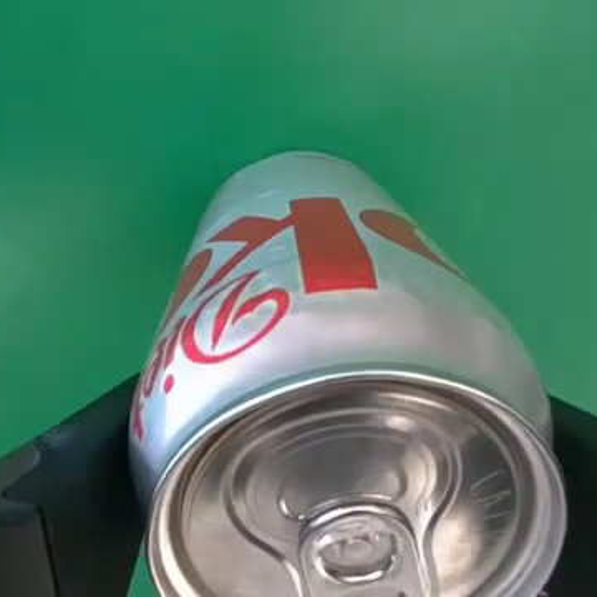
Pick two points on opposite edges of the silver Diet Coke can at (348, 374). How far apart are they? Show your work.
Real size ≈ 6.8 cm
Endpoints: (143, 374), (536, 374)
Size in pixels = 536 − 143 = 393 px
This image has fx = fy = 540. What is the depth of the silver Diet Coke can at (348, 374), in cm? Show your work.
Depth = focal length × real size ÷ size in pixels = 540 × 6.8 ÷ 393 = 9.3 cm
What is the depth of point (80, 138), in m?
0.167
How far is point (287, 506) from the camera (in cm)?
9.2
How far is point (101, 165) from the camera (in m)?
0.171
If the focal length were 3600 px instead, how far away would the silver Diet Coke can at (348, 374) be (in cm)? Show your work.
Depth = focal length × real size ÷ size in pixels = 3600 × 6.8 ÷ 393 = 62.3 cm
